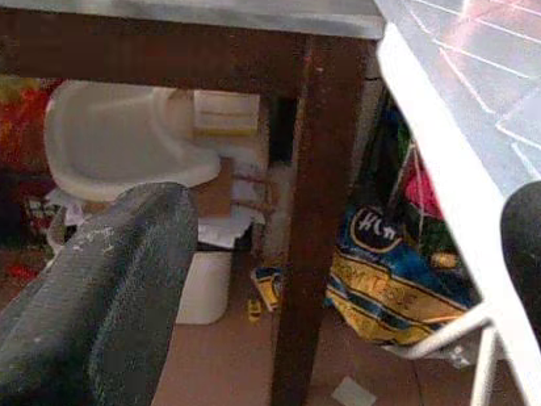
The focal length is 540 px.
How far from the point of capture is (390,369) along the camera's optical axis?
104.2 centimetres

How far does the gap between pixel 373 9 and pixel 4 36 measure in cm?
35.7

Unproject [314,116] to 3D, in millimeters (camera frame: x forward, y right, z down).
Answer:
(563, 48, -92)

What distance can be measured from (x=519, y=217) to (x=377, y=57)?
1.444 ft

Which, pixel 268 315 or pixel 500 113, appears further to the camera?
pixel 268 315

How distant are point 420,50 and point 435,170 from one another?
0.465ft

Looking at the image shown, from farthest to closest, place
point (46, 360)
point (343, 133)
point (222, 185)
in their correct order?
point (222, 185), point (343, 133), point (46, 360)

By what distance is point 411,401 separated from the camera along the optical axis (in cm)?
99.1

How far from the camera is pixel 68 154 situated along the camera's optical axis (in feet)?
3.41

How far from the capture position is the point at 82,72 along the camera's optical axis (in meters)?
0.55

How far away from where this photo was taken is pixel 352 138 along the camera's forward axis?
22.77 inches

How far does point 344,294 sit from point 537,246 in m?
0.90

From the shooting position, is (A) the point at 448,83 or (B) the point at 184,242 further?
(A) the point at 448,83

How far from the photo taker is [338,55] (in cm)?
51.9

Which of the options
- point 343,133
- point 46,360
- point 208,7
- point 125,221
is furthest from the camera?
point 343,133

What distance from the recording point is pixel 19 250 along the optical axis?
4.167ft

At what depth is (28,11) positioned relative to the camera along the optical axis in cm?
50.5

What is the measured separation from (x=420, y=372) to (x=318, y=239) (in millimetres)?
524

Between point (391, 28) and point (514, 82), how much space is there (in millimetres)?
139

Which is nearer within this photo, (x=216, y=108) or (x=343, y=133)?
(x=343, y=133)

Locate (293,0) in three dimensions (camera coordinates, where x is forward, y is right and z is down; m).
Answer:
(0.516, 0.023, -0.199)

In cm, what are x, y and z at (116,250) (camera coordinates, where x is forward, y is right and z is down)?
(7.4, -2.1, 0.6)

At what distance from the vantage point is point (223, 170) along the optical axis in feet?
3.48
